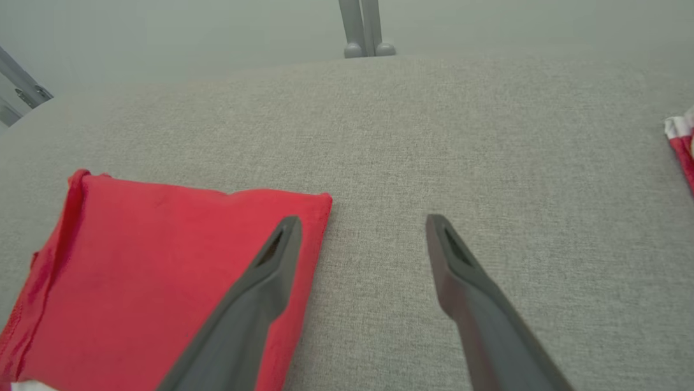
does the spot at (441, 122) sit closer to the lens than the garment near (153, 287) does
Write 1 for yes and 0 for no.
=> 0
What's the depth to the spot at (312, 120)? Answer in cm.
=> ~30.3 cm
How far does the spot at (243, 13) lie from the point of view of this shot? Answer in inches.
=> ~25.7 in
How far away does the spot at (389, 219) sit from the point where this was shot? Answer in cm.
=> ~21.9 cm
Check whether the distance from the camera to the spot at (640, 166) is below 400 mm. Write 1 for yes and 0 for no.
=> 1
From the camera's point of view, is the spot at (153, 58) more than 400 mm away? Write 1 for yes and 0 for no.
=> 1
